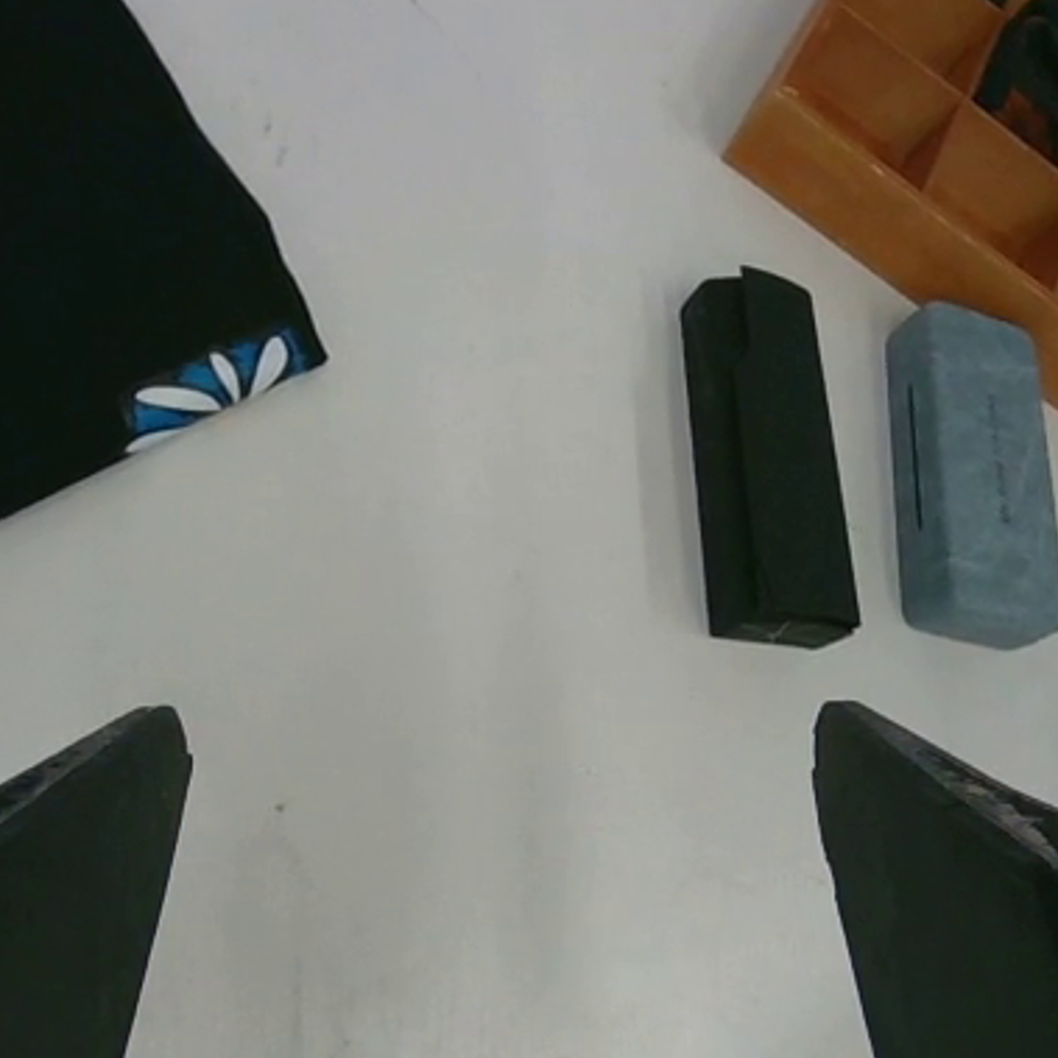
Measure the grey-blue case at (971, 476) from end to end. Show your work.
Physical span ~ 16.3 cm
Endpoints: (954, 306), (988, 645)
Span in the image = sqrt((988 - 954)**2 + (645 - 306)**2) = 341 px
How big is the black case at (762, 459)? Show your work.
Physical span ~ 16.0 cm
Endpoints: (738, 278), (787, 643)
Span in the image = sqrt((787 - 738)**2 + (643 - 278)**2) = 368 px
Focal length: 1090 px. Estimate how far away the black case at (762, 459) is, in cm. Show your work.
Depth = focal length * physical span / span in the image = 1090 * 16.0 / 368 = 47.4 cm
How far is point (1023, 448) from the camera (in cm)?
50.3
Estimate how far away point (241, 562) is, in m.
0.388
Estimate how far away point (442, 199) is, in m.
0.473
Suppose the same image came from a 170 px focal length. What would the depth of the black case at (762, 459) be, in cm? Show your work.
Depth = focal length * physical span / span in the image = 170 * 16.0 / 368 = 7.4 cm
